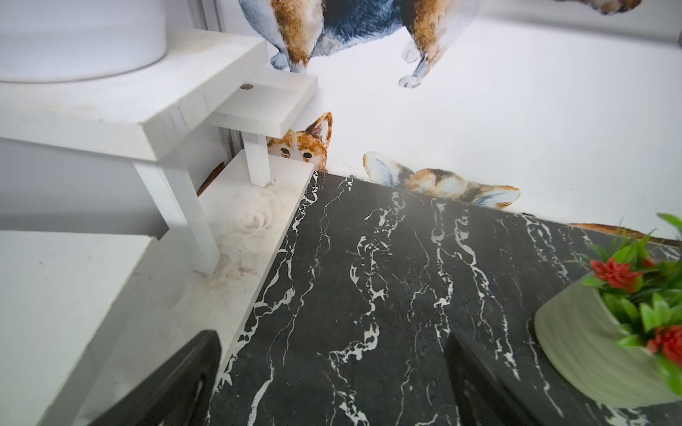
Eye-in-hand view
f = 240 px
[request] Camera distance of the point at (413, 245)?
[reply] Seen from the camera, the point at (413, 245) lies at a depth of 36.0 cm.
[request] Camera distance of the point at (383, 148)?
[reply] Seen from the camera, the point at (383, 148) lies at a depth of 44.0 cm.
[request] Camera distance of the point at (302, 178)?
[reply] Seen from the camera, the point at (302, 178) lies at a depth of 42.3 cm.
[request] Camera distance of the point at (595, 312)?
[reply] Seen from the camera, the point at (595, 312) lies at a depth of 21.3 cm.
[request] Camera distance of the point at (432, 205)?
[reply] Seen from the camera, the point at (432, 205) lies at a depth of 42.6 cm.
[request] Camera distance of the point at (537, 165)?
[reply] Seen from the camera, the point at (537, 165) lies at a depth of 40.1 cm.
